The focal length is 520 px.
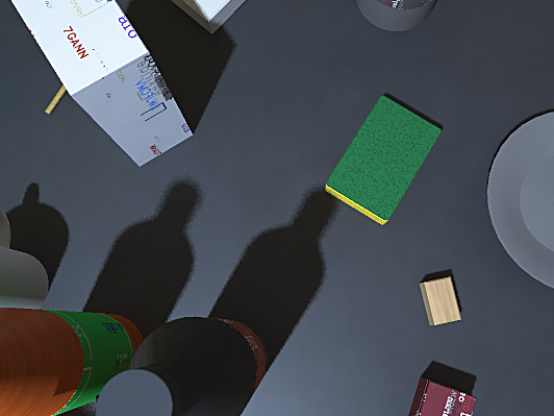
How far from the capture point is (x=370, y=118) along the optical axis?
523 millimetres

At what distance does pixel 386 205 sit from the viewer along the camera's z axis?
503 millimetres

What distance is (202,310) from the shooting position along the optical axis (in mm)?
514

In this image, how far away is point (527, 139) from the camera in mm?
524

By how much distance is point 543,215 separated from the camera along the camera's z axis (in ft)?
1.704

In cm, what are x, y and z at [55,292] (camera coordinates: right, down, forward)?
(-21.5, 8.3, 52.3)

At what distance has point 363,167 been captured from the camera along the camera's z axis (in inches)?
20.18

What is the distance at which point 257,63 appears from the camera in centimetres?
57.0

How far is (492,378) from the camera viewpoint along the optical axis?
489mm

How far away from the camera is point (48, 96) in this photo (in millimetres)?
569

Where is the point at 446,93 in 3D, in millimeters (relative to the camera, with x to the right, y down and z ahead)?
(182, -123, 556)

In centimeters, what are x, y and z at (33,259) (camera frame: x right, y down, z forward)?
(-23.4, 5.0, 52.2)
